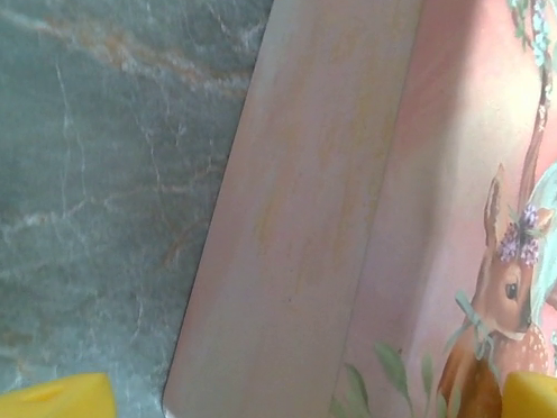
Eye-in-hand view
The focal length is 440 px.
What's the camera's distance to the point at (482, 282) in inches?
3.1
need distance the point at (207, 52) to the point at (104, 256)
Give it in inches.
2.7
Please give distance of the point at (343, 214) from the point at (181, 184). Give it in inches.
2.6
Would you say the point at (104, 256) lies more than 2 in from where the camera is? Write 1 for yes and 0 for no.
1
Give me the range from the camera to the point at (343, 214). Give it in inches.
3.4
